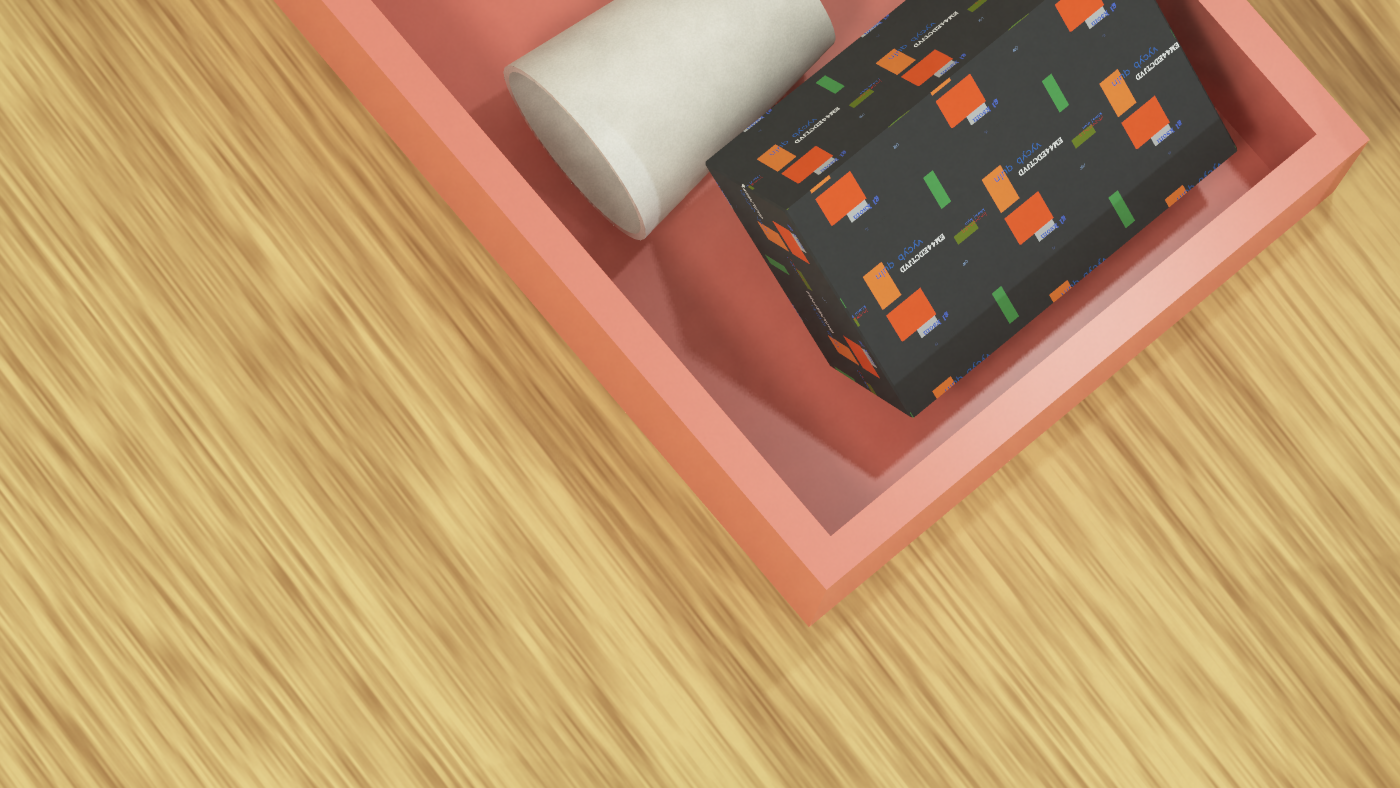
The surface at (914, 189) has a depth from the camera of 195 cm.
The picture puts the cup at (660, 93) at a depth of 198 cm.
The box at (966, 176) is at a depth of 196 cm.
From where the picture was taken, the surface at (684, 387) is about 196 cm away.
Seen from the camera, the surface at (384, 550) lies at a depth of 201 cm.
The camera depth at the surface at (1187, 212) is 206 cm.
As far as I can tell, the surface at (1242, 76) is 202 cm from the camera.
